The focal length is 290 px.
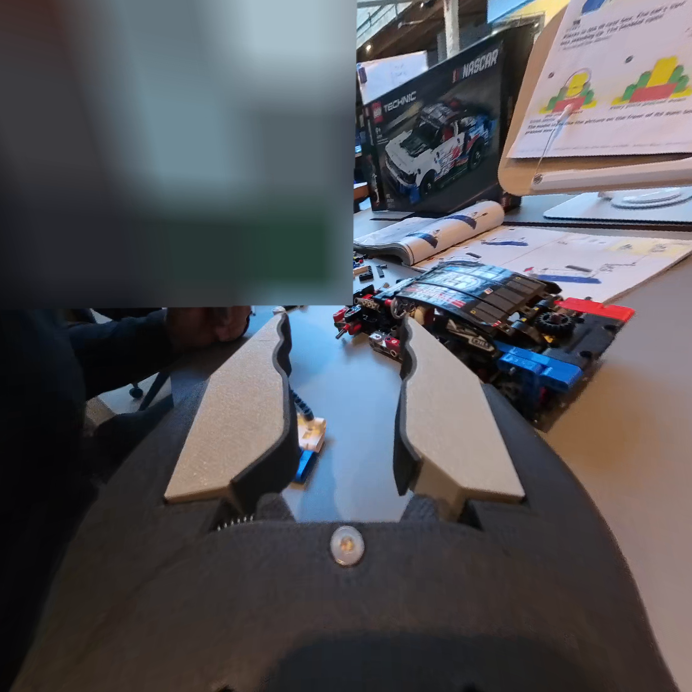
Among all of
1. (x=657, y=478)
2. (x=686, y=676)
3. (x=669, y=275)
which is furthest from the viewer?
(x=669, y=275)

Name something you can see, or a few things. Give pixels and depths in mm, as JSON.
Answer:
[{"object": "part-built car", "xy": [487, 318], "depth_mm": 194}, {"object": "printed sheet", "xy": [614, 82], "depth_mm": 356}]

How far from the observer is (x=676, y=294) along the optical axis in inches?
10.09

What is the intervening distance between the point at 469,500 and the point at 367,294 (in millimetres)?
303

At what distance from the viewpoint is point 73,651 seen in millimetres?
41

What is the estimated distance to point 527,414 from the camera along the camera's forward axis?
0.579ft

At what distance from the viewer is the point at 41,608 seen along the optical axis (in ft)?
0.641

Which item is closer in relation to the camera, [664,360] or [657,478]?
[657,478]

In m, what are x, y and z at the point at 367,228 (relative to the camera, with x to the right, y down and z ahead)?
(0.057, -0.309, 0.763)

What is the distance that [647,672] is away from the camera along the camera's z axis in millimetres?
40

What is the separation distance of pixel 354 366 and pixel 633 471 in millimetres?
204

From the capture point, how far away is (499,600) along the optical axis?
0.144 feet

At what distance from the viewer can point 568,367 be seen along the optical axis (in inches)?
6.35

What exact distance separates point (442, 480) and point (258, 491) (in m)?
0.042

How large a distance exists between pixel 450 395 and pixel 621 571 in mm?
47

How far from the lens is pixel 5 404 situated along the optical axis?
0.610ft

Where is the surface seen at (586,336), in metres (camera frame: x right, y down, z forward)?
(0.147, -0.006, 0.177)

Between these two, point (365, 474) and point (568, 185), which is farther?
point (568, 185)
